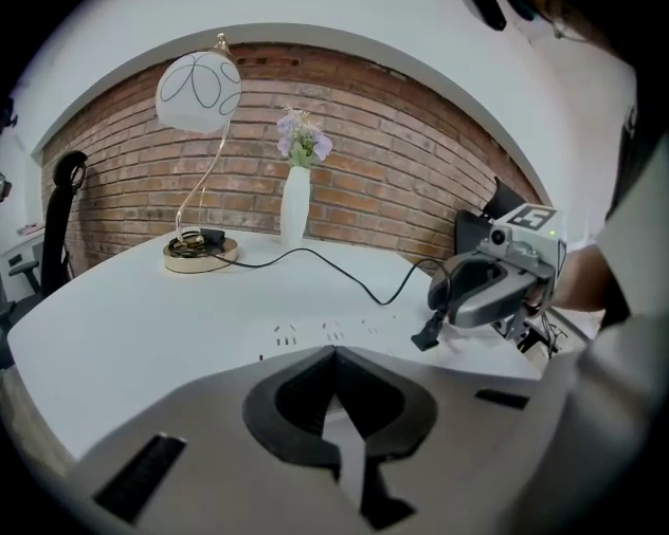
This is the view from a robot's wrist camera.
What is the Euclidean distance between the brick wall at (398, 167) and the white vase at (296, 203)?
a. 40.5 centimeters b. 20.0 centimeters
a
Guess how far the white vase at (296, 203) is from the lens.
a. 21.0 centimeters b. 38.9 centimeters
b
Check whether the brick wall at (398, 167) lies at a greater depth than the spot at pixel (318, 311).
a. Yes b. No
a
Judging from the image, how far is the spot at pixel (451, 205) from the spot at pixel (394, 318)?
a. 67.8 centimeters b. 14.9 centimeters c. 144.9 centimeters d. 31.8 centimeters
a
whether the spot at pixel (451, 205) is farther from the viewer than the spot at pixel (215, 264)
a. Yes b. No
a
